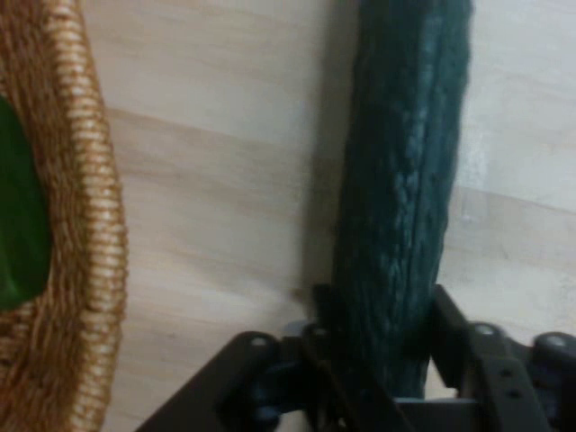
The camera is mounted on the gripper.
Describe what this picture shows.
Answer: A black gripper is at a dark green cucumber on a light wooden surface, with a woven basket holding something green on the left.
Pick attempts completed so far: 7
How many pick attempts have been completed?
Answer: 7 pick attempts have been completed.
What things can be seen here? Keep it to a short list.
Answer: Cucumber, wicker basket, green item in the basket, black gripper
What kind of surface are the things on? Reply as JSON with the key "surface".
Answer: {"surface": "light wood"}
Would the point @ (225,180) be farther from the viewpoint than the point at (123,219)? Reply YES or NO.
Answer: YES
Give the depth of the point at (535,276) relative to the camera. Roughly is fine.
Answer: 22 cm
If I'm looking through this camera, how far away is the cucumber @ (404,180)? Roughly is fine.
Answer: 16 cm
